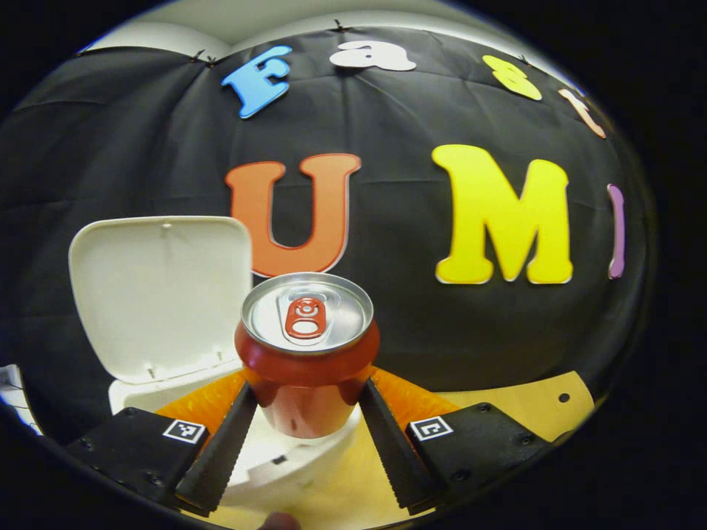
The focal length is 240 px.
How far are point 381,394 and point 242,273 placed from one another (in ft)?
0.688

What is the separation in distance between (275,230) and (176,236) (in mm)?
324

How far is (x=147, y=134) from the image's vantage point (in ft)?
1.304

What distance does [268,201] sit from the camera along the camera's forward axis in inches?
19.04

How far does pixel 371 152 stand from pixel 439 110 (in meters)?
0.218

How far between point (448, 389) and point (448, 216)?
464 mm

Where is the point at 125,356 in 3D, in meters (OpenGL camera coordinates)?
(-0.209, -0.099, -0.126)

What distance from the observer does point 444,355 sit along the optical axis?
466 millimetres

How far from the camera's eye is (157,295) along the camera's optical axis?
0.160 metres

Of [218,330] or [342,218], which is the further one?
[342,218]

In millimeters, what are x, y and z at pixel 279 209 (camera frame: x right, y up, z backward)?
(-158, 139, -482)

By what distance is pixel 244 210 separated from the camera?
49.2 cm

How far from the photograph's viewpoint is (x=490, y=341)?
1.390 ft

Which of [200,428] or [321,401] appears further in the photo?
[321,401]

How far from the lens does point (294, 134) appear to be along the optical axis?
1.521 feet

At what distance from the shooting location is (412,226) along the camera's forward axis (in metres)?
0.447

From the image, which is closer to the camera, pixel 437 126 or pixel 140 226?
pixel 140 226

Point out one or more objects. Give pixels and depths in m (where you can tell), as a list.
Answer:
- bin [285, 456]
- can [305, 353]: 0.079 m
